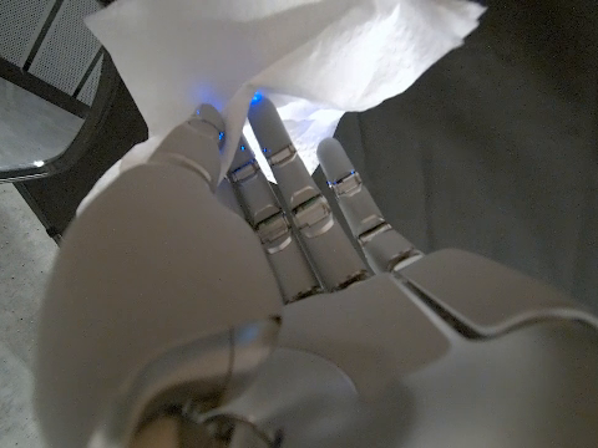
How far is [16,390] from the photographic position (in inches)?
21.32

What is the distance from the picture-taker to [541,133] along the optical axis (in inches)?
17.46

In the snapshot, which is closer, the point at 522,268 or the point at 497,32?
the point at 497,32

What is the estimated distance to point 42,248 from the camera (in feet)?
2.014

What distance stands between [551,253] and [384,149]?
1.068 ft

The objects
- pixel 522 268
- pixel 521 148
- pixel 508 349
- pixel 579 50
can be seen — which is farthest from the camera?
pixel 522 268

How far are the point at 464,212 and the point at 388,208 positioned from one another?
0.401 feet

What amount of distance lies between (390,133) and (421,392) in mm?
469

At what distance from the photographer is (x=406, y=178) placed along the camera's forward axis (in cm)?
50.3

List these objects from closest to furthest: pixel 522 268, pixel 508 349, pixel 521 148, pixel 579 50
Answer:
pixel 508 349 → pixel 579 50 → pixel 521 148 → pixel 522 268

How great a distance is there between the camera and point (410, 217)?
0.533m

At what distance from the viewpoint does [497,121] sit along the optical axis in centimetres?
44.6

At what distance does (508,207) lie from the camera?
1.627 ft

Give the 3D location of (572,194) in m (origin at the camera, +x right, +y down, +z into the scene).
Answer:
(0.412, -0.040, 0.471)

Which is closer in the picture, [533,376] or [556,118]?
[533,376]

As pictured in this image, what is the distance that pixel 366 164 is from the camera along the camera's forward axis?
0.504 m

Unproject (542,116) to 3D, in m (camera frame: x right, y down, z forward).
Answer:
(0.340, -0.139, 0.435)

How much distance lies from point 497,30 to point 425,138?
0.467ft

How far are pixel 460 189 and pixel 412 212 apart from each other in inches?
3.06

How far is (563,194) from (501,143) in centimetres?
12.4

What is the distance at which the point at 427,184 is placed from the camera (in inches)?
19.75

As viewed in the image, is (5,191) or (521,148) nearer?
(521,148)

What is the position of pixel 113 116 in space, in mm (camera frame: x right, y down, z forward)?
(-372, -198, 523)
